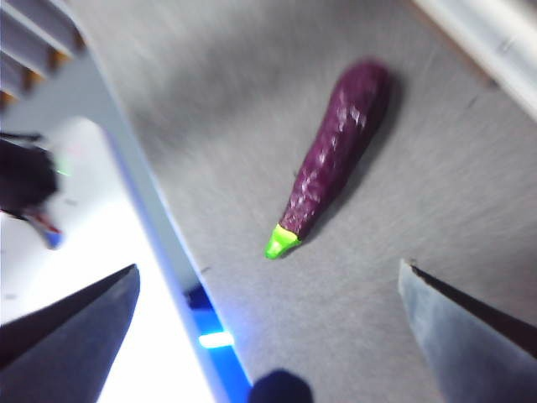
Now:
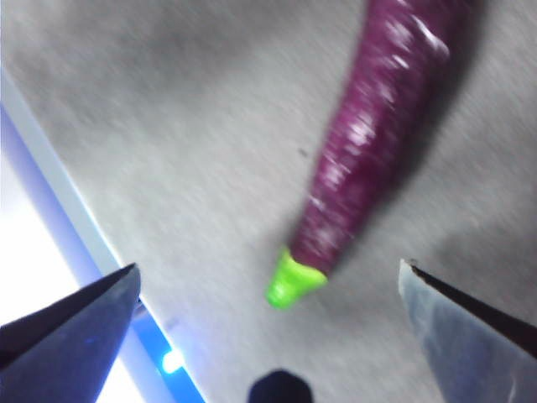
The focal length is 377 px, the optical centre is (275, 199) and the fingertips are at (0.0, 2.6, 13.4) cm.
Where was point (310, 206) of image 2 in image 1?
[294, 197]
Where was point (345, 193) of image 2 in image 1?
[312, 191]
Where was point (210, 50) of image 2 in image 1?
[240, 99]
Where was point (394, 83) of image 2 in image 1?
[338, 137]
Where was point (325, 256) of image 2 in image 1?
[299, 226]
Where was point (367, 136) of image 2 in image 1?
[324, 162]
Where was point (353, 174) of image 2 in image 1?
[317, 180]
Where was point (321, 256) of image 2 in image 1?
[297, 225]
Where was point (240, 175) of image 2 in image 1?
[257, 184]
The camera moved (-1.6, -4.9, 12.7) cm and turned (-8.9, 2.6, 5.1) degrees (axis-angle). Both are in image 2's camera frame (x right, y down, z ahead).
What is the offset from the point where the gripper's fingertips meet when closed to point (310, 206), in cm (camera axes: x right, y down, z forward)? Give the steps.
In image 1: (294, 197)
Lens distortion: small
With the camera's turn undone = (294, 197) rotated by (8.9, -2.6, -5.1) degrees = (274, 137)
Disparity in y = 137 - 206 = -69 px
Pixels from centre = 137 - 199 = -62 px
Depth = (focal length × move down - pixels from centre × move ahead) / disparity = (377 × (-4.9) - (-62) × 12.7) / (-69) = (-1847.3 - (-787.4)) / (-69) = -1059.9 / (-69) = 15.4 cm
Right of the camera = (x - centre x) × depth / focal length = (310 - 275) × 15.4 / 377 = 1.4 cm
Down from the camera = (y - centre y) × depth / focal length = (206 - 199) × 15.4 / 377 = 0.3 cm
From the fingertips = (right, down, depth) - fingertips = (1.4, 0.3, 15.4) - (0.0, 2.6, 13.4) = (1.4, -2.3, 2.0) cm
Would closing now pinch that exact spot? no
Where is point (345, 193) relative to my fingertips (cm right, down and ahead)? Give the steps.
In image 1: (312, 191)
Lens distortion: small
With the camera's turn undone = (312, 191) rotated by (8.9, -2.6, -5.1) degrees = (292, 129)
Disparity in y = 129 - 193 = -64 px
Pixels from centre = 129 - 199 = -70 px
Depth = (focal length × move down - pixels from centre × move ahead) / disparity = (377 × (-4.9) - (-70) × 12.7) / (-64) = (-1847.3 - (-889)) / (-64) = -958.3 / (-64) = 15.0 cm
Right of the camera = (x - centre x) × depth / focal length = (345 - 275) × 15.0 / 377 = 2.8 cm
Down from the camera = (y - centre y) × depth / focal length = (193 - 199) × 15.0 / 377 = -0.2 cm
From the fingertips = (right, down, depth) - fingertips = (2.8, -0.2, 15.0) - (0.0, 2.6, 13.4) = (2.8, -2.8, 1.6) cm
Would closing now pinch that exact spot? no
